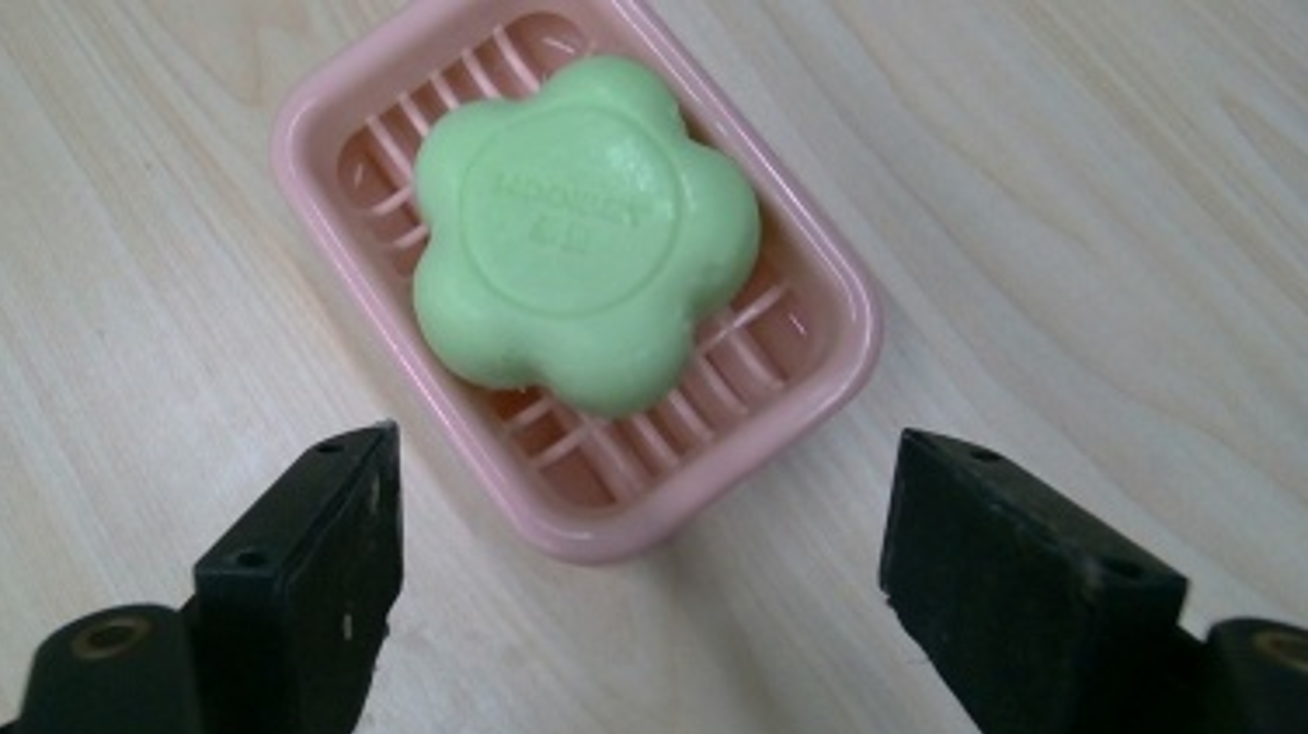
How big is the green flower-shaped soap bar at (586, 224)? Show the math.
Physical size ~ 6.3 cm
Opposite edges: (581, 408), (592, 60)
Apparent size = sqrt((592 - 581)**2 + (408 - 60)**2) = 348 px
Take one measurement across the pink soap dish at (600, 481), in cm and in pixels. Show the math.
Physical size ~ 8.4 cm
Opposite edges: (404, 368), (738, 118)
Apparent size = sqrt((738 - 404)**2 + (368 - 118)**2) = 417 px
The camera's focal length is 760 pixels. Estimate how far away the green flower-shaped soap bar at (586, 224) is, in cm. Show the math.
Distance = focal length * physical size / apparent size = 760 * 6.3 / 348 = 13.8 cm
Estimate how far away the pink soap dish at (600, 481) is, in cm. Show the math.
Distance = focal length * physical size / apparent size = 760 * 8.4 / 417 = 15.3 cm
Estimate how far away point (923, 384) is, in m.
0.173
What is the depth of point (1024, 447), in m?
0.170
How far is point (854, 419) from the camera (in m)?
0.174
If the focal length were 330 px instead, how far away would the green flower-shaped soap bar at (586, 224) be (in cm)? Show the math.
Distance = focal length * physical size / apparent size = 330 * 6.3 / 348 = 6.0 cm
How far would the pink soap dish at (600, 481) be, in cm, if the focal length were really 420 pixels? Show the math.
Distance = focal length * physical size / apparent size = 420 * 8.4 / 417 = 8.5 cm
